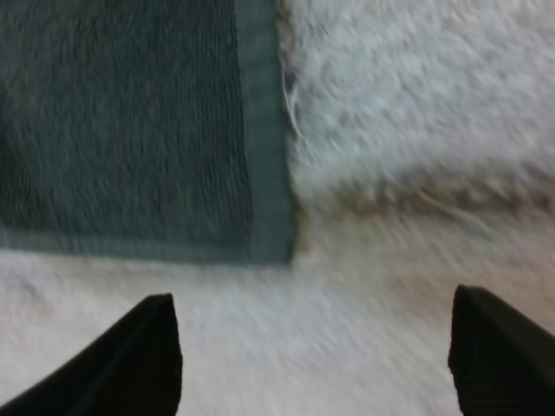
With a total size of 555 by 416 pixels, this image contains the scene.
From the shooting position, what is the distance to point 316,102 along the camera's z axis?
0.168 meters

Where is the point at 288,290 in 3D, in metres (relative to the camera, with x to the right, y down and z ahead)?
(0.002, 0.027, 0.190)

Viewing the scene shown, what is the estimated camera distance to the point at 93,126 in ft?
0.733

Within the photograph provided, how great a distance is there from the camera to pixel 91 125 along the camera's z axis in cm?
22.4

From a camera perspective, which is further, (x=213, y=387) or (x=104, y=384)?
(x=213, y=387)

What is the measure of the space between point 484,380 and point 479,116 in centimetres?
7.5

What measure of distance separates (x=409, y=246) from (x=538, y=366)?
0.272 ft

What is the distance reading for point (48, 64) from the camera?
9.00 inches

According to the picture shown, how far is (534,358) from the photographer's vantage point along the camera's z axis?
82 mm

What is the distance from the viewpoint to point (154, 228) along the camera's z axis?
0.219m

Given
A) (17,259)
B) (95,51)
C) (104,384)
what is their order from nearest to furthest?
1. (104,384)
2. (95,51)
3. (17,259)

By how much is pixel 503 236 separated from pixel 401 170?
34 millimetres

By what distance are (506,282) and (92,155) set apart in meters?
0.170

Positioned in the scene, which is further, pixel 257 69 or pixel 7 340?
pixel 7 340

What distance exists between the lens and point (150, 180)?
0.214m

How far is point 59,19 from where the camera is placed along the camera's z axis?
0.717ft

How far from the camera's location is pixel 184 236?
0.211 metres

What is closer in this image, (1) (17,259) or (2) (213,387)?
(2) (213,387)

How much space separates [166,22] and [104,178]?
74 mm

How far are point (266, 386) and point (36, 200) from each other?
0.143 metres

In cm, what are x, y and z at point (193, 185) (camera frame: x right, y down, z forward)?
(-3.5, -1.2, 20.2)

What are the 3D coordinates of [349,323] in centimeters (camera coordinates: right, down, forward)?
(2.3, 3.7, 18.0)

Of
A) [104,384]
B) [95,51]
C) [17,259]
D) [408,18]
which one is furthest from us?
[17,259]
